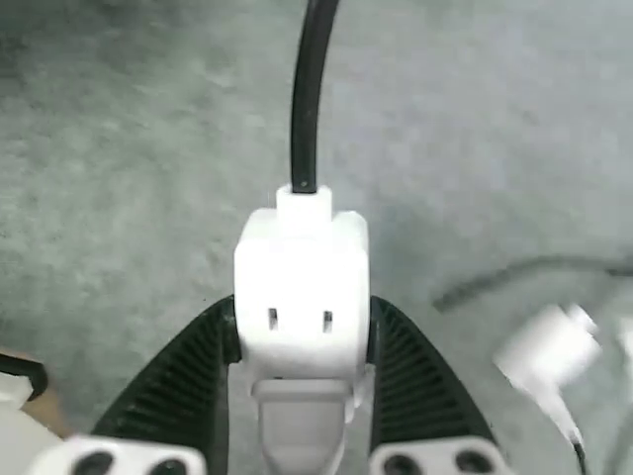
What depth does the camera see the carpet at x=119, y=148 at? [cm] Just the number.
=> 19.3
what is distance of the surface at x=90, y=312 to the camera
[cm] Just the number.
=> 21.9
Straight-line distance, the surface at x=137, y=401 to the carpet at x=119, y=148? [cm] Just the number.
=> 14.0
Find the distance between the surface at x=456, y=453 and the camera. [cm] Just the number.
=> 7.5
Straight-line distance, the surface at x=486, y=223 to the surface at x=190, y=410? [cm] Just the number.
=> 18.3
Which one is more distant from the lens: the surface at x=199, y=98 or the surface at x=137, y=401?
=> surface at x=199, y=98
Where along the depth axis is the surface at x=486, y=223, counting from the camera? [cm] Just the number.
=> 22.7
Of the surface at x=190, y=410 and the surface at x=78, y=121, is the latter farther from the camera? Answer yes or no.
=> Yes
